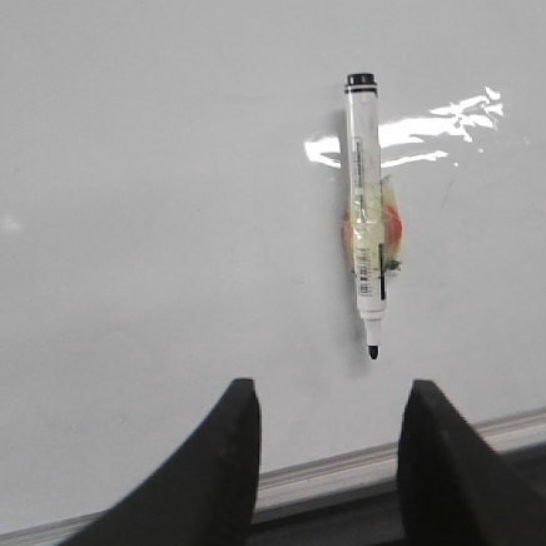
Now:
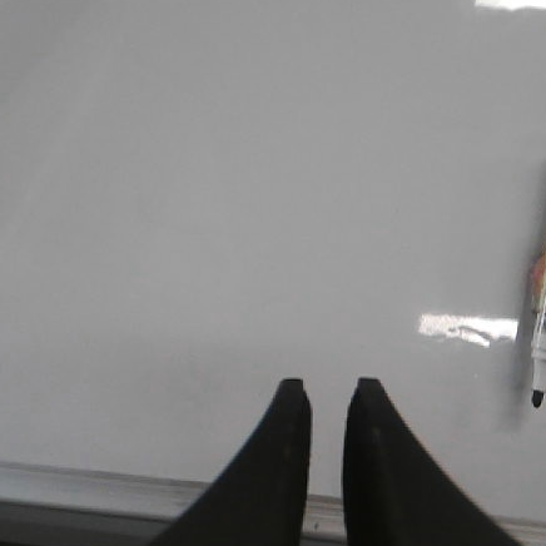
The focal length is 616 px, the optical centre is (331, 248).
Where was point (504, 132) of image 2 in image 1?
[280, 96]
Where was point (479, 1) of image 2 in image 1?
out of view
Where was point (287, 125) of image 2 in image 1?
[47, 149]
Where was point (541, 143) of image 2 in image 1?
[320, 98]
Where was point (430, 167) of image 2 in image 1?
[216, 154]
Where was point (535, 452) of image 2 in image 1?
[384, 387]
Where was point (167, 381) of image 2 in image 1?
[25, 441]
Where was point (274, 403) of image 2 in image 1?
on the gripper
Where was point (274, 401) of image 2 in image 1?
on the gripper
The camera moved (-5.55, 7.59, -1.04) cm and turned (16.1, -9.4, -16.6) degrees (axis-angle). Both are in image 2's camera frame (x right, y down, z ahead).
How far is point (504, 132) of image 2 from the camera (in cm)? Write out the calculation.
In image 1: (280, 96)
Lens distortion: small
With the camera's turn undone = (280, 96) rotated by (-16.1, 9.4, 16.6) degrees = (400, 276)
Shift in y = 276 - 132 = 144 px
Pixels from centre = 276 - 248 = 28 px
Depth = (focal length * move down - pixels from centre * move ahead) / shift = (616 * 7.59 - 28 * (-1.04)) / 144 = (4675.44 - (-29.12)) / 144 = 4704.56 / 144 = 32.7 cm
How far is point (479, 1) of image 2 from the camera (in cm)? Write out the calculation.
In image 1: out of view, so can't triangulate
Estimated depth ~ 33.6 cm
